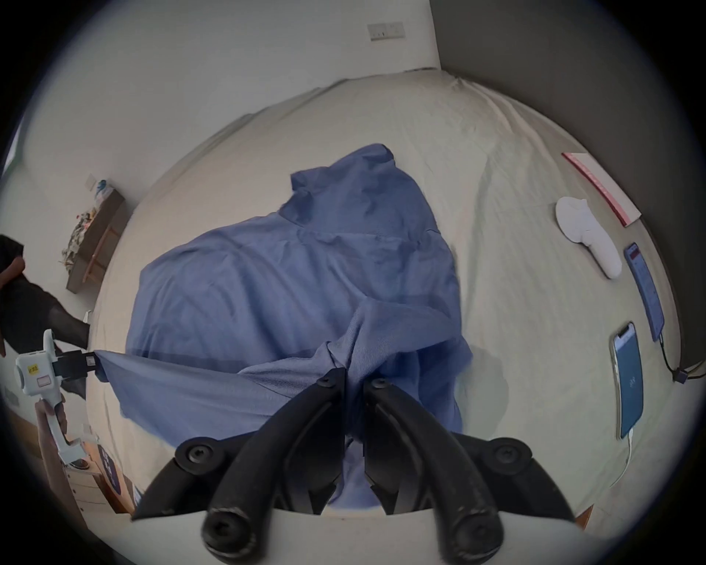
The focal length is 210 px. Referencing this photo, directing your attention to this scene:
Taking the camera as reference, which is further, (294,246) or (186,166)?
(186,166)

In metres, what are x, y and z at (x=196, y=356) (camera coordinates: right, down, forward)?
(-0.209, 0.098, 0.217)

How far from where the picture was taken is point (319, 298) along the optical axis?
207mm

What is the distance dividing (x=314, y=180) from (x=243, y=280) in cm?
16.8

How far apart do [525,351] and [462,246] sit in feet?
0.420

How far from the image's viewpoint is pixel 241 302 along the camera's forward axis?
0.736 feet

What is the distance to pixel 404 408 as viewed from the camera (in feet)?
0.225

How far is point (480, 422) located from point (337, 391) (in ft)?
0.474

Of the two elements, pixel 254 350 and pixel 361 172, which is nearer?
pixel 254 350

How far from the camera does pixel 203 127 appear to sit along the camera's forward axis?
760 mm

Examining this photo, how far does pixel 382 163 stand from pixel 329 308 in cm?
21.2

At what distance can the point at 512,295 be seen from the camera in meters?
0.171

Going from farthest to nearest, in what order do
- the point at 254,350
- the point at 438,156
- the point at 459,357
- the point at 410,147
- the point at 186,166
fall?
the point at 186,166 → the point at 410,147 → the point at 438,156 → the point at 254,350 → the point at 459,357

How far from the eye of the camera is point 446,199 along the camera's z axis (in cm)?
24.0

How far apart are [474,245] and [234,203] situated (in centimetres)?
41.4

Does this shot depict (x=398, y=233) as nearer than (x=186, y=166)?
Yes

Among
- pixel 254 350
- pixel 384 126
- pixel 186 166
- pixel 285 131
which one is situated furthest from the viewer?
pixel 186 166

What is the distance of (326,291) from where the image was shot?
208mm

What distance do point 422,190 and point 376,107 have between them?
390 millimetres

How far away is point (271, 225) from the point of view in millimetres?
265

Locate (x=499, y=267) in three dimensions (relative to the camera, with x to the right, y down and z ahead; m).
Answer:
(0.155, -0.016, 0.186)

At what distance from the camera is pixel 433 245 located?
0.672 feet

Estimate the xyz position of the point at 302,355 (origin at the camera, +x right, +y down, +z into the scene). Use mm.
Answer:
(-49, 70, 191)
